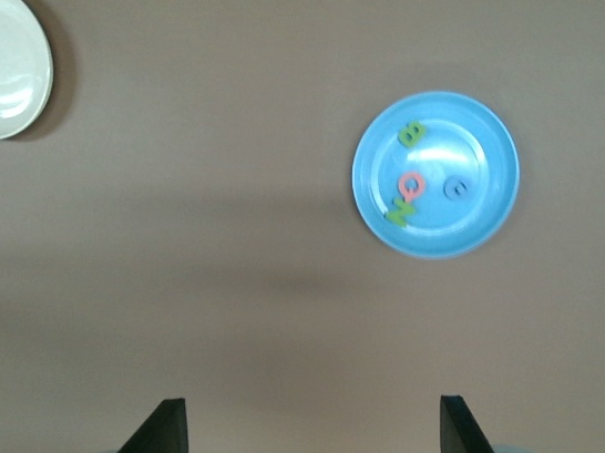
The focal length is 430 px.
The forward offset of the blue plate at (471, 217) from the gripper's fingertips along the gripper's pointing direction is 0.379 metres.
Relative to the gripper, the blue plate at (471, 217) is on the right.
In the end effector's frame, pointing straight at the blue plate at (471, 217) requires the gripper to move up.
